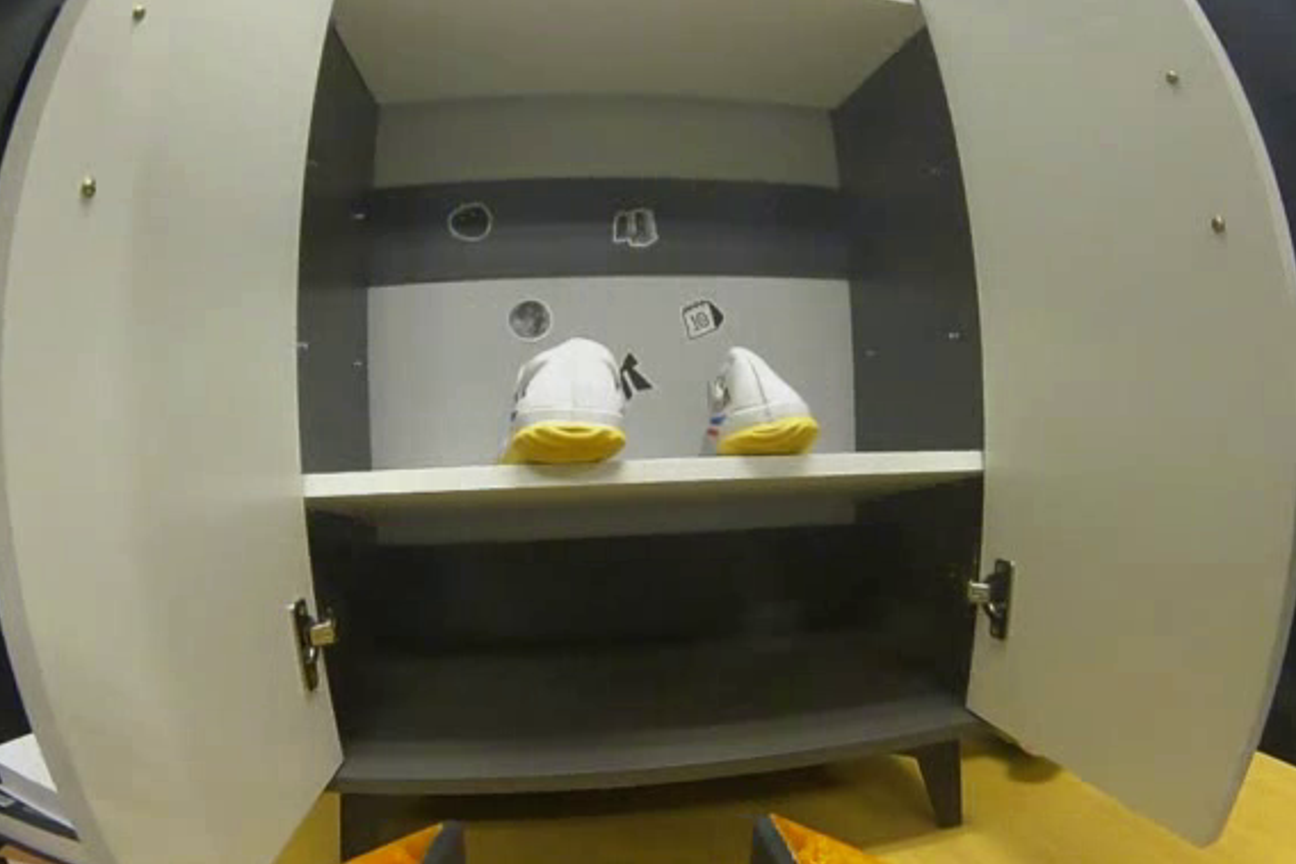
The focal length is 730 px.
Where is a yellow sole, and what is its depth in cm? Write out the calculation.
Pixel: (557, 443)
Edge pixels: (509, 442), (624, 442)
Size in pixels = 624 − 509 = 115 px
Actual size ≈ 6.4 cm
Depth = focal length × actual size ÷ size in pixels = 730 × 6.4 ÷ 115 = 40.6 cm
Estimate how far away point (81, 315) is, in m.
0.189
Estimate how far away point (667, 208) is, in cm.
66.6
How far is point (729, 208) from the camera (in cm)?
67.5
